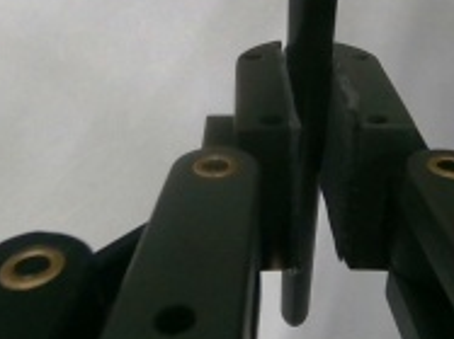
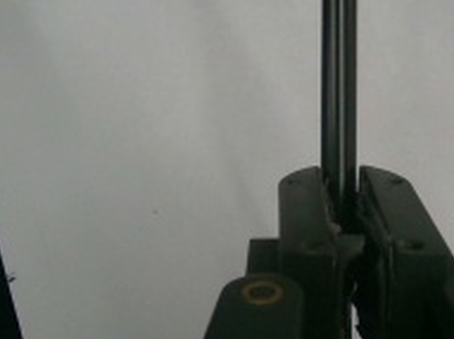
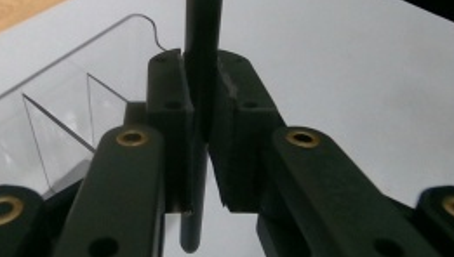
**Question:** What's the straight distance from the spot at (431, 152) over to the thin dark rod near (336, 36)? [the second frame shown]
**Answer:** I get 11.0 centimeters.

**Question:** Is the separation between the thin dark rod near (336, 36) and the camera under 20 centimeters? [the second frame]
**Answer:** Yes.

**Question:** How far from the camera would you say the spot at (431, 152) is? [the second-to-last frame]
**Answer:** Depth: 18.7 centimeters.

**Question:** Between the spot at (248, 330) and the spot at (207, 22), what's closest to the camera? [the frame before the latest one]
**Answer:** The spot at (248, 330) is nearer the lens.

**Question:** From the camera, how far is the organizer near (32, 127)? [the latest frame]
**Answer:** It's about 18.6 centimeters away.

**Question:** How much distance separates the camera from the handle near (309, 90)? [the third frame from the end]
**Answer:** Maybe 9.8 centimeters.

